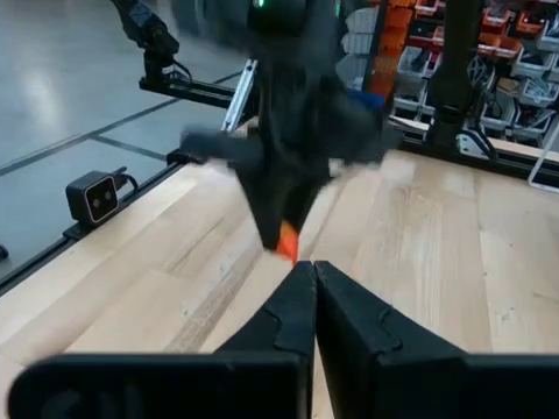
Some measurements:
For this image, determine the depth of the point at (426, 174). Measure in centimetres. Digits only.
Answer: 63
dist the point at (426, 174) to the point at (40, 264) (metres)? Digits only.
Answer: 0.56
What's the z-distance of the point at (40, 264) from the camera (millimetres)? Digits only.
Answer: 365
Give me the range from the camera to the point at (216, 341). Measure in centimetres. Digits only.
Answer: 31
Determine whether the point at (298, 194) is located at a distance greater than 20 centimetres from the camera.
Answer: Yes
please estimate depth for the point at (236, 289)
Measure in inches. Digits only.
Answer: 14
